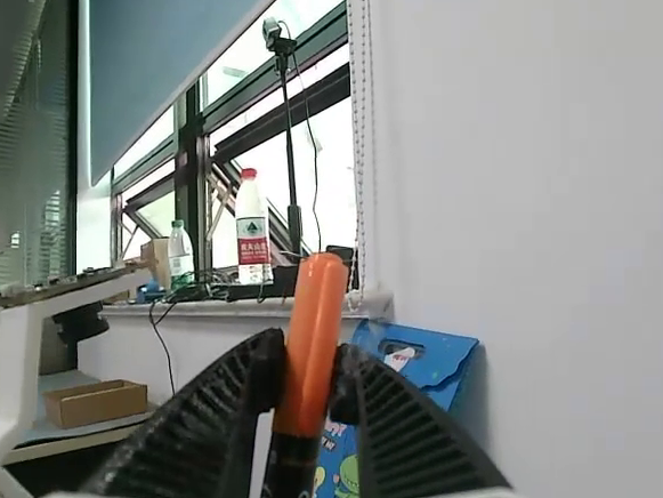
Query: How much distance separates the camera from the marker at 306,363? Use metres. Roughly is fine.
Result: 0.12m
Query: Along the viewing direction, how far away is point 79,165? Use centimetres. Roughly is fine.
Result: 282cm
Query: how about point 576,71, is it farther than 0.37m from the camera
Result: yes
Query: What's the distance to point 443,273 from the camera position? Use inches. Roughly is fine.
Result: 23in
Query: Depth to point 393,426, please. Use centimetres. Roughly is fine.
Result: 10cm
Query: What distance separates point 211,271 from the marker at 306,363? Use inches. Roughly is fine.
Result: 65in
